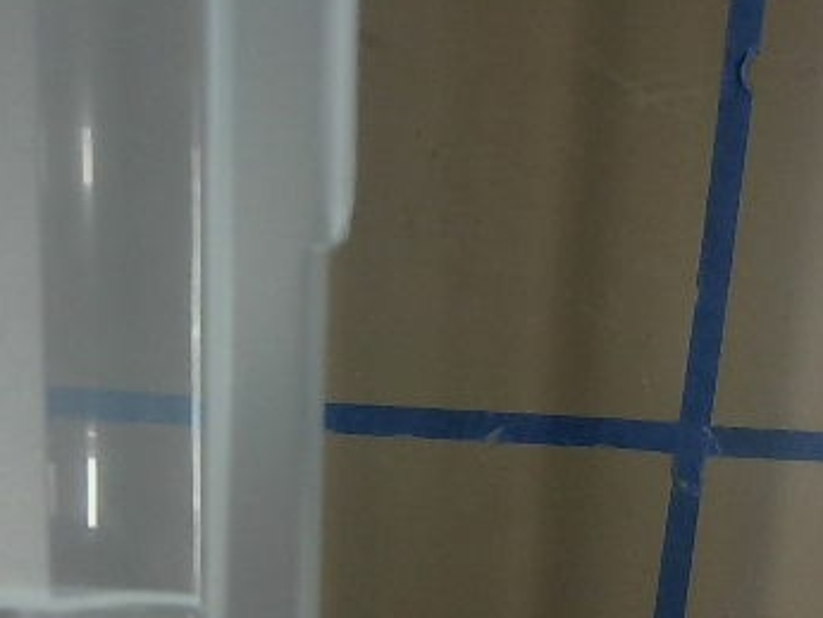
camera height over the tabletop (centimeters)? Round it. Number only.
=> 32
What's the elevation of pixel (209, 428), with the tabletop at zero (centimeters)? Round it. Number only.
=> 0
